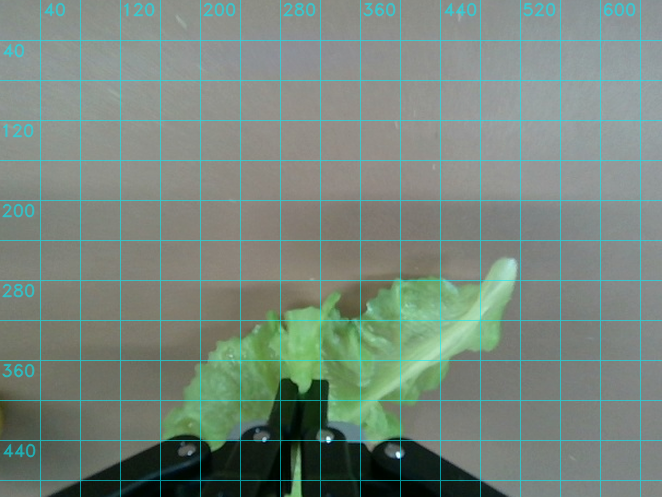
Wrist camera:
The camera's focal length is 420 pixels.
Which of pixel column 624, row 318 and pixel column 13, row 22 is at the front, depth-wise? pixel column 13, row 22
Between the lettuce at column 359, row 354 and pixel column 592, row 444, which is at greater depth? pixel column 592, row 444
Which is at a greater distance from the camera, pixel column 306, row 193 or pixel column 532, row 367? pixel column 532, row 367
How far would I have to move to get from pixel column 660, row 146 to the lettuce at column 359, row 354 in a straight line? ~17.1 cm
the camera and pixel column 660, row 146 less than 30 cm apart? yes
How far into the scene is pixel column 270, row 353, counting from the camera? ~17.0 cm
